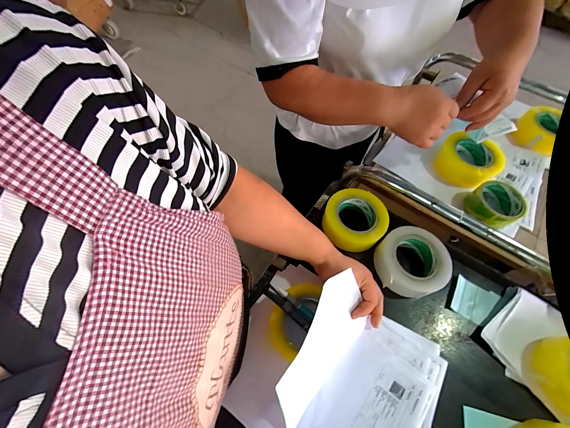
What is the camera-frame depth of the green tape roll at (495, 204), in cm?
50.9
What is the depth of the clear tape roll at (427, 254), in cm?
47.5
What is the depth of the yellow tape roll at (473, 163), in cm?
55.7
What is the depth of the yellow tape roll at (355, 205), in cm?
51.0
